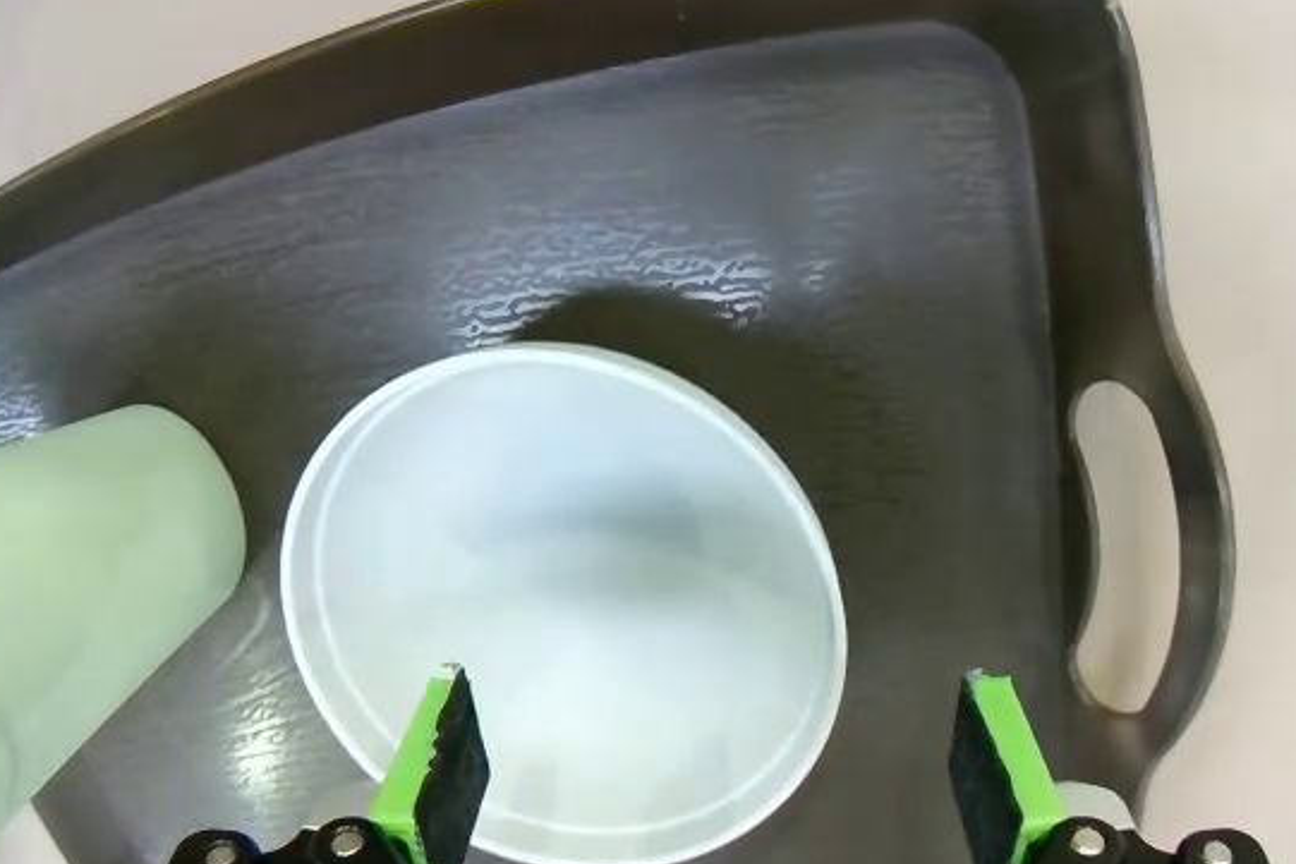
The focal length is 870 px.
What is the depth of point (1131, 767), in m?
0.194
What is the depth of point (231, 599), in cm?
23.4
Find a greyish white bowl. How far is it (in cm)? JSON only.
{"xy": [564, 604], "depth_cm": 21.3}
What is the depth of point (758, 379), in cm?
19.9
